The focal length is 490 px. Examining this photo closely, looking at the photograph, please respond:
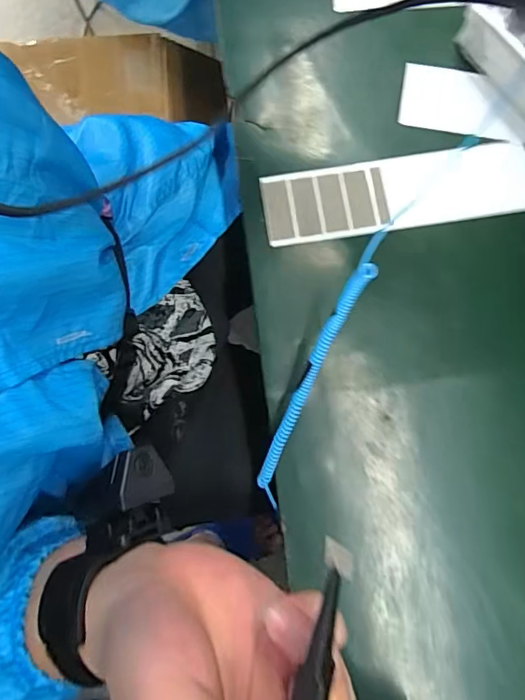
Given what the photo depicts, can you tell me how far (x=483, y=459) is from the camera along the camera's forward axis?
14.83 inches

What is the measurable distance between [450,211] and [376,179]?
2.48 inches

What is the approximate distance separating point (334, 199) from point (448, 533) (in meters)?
0.254

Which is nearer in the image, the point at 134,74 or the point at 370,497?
the point at 370,497

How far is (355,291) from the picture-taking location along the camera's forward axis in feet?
0.959

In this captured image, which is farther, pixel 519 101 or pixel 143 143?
pixel 143 143

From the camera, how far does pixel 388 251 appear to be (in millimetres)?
374

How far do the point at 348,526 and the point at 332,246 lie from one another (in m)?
0.201

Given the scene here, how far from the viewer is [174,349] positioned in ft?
1.523

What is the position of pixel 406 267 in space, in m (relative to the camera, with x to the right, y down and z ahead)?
(0.112, -0.068, 0.375)

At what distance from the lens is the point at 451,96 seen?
1.235ft

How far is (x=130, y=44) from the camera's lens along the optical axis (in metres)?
0.840

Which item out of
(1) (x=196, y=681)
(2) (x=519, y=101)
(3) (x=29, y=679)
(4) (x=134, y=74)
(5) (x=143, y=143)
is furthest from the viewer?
(4) (x=134, y=74)

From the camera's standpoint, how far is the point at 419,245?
37.5 centimetres

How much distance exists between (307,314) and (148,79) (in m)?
0.762

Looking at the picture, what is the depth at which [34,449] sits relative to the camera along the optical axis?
251mm

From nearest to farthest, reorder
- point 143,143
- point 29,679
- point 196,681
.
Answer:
point 196,681, point 29,679, point 143,143

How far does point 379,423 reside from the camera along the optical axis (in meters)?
0.373

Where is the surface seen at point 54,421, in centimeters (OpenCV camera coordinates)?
(-10.6, 3.2, 26.1)

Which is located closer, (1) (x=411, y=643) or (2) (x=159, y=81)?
(1) (x=411, y=643)

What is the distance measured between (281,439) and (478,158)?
0.269m

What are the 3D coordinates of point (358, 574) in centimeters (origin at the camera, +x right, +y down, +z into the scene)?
(6.5, 14.4, 37.1)

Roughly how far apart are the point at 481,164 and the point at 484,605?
1.041 feet
